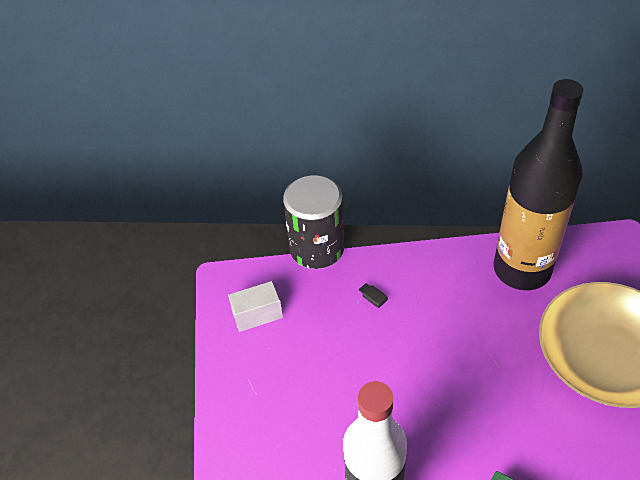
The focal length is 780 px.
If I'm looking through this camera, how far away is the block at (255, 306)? 37.9 inches.
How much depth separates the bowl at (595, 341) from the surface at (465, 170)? 19.0 inches.
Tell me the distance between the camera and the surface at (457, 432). 35.0 inches.
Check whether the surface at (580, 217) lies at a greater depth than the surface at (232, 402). Yep.
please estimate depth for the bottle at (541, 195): 34.1 inches.
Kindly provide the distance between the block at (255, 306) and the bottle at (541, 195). 14.3 inches.
